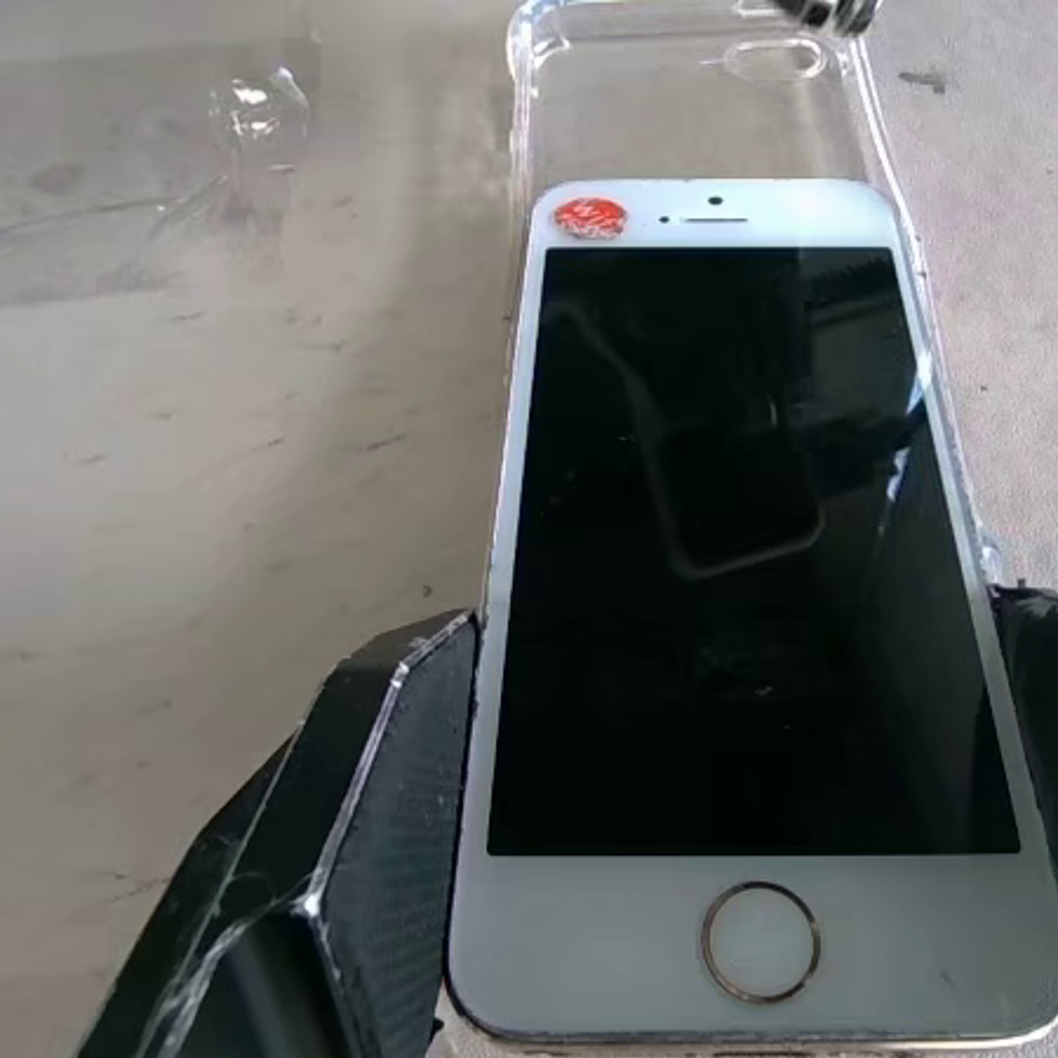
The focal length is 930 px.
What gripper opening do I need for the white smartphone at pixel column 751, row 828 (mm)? ~54 mm
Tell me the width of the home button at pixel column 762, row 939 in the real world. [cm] ~1.0 cm
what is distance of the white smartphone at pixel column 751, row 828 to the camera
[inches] ~3.5 in
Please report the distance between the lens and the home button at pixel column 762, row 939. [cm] ~8.3 cm
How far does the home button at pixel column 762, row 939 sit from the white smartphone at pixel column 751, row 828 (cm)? ~1.0 cm
